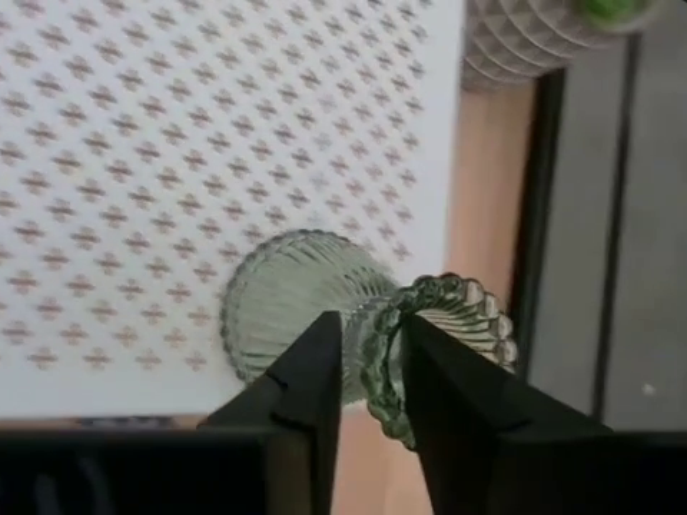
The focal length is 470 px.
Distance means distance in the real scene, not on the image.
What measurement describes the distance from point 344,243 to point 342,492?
255 millimetres

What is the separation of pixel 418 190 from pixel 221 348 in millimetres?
105

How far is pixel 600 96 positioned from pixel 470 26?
66.54 inches

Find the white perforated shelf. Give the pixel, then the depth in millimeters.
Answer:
[90,170], 152 millimeters

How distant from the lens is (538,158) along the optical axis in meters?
0.425

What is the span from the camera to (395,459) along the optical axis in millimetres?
378

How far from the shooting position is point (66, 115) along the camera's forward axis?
14.9cm

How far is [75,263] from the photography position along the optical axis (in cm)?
15.0

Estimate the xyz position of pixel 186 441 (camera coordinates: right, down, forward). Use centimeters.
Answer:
(-1.2, 1.4, 3.4)

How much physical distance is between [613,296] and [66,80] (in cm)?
195.9

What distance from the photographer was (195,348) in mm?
165

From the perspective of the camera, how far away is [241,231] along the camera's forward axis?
0.172 metres

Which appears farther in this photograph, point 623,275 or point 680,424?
point 680,424

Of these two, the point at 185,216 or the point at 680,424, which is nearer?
the point at 185,216

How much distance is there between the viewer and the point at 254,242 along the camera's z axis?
174mm

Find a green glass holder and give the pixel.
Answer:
(304, 292)

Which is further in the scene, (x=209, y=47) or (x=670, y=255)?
(x=670, y=255)

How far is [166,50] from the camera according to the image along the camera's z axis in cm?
16.1

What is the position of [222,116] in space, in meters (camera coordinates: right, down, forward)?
(-0.045, -0.052, 0.170)
